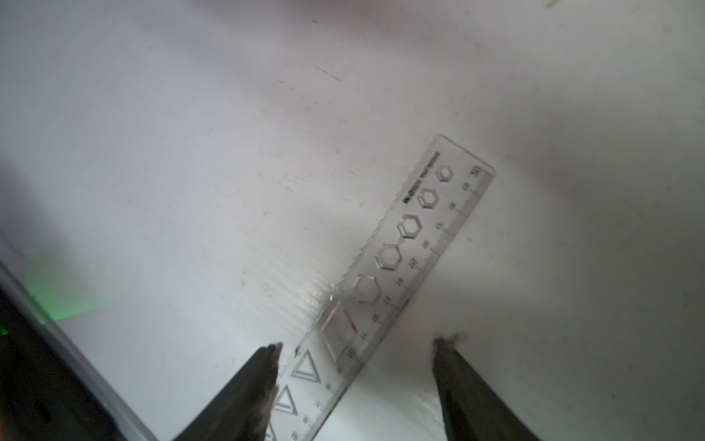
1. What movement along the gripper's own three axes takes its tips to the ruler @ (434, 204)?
You'd move 3.6 cm to the right, 4.3 cm up and 4.1 cm forward.
